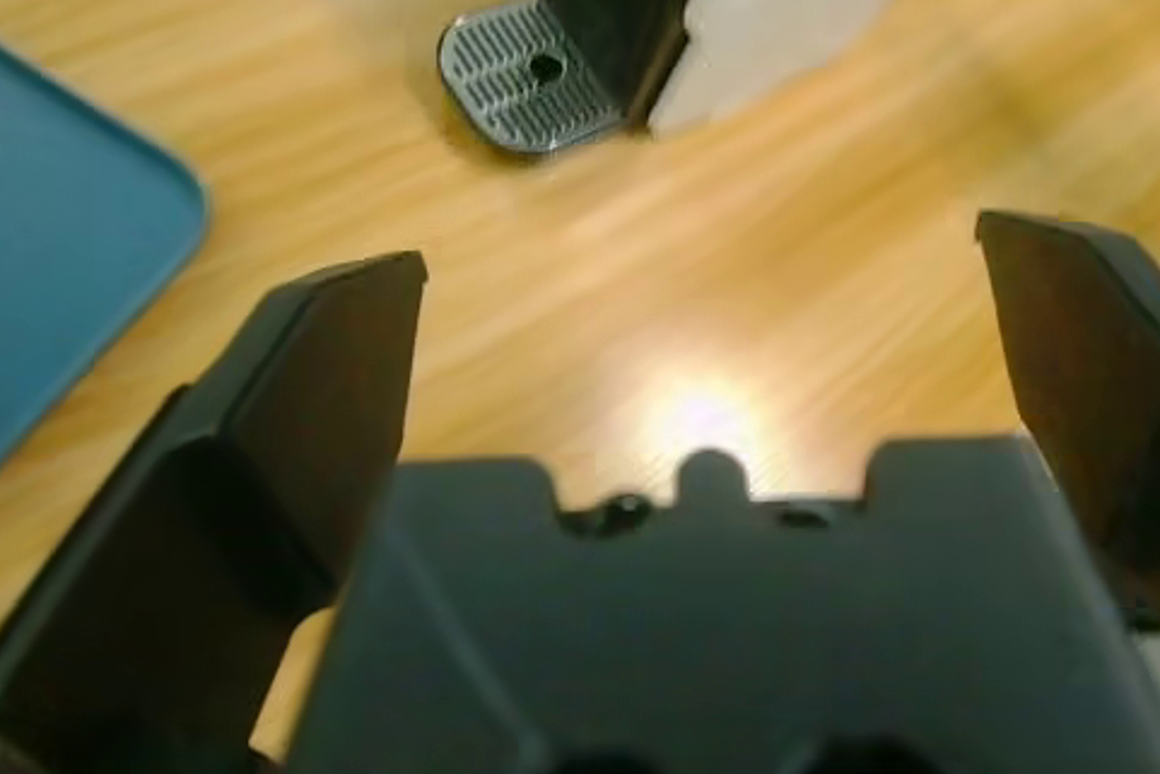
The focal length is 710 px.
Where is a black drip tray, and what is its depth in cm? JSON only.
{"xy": [514, 73], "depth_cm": 37.5}
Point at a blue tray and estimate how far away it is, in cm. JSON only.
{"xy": [49, 223], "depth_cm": 30.2}
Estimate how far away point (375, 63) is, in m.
0.376
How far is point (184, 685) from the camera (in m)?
0.069
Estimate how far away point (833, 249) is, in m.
0.452
